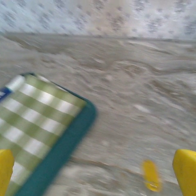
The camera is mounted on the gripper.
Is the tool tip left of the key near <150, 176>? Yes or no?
yes

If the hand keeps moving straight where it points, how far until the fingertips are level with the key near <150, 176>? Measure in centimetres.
11.5cm

